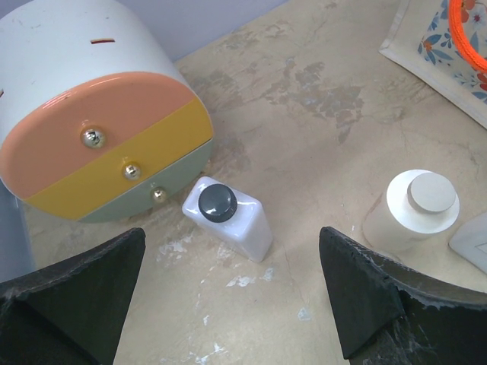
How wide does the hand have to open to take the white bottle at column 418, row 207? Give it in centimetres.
6.7cm
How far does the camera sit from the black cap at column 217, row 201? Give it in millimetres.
275mm
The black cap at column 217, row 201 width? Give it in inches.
1.4in
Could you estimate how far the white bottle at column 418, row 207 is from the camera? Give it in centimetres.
27.5cm
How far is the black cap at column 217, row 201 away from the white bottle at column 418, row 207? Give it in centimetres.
18.9cm
